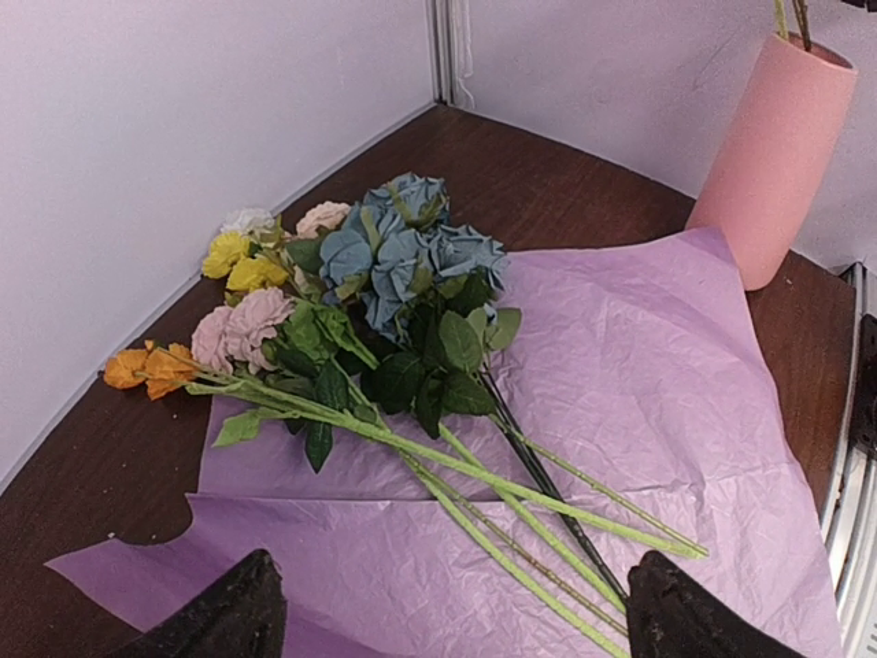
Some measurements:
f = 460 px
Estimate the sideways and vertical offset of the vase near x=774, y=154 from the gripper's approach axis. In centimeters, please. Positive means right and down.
[28.5, -10.8]
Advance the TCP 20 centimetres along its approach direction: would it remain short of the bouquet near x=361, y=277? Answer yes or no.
Yes
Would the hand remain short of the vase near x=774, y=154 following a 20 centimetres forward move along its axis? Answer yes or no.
Yes
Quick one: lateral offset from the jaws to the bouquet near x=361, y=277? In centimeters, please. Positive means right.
-7.5
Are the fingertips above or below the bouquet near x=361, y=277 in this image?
Below
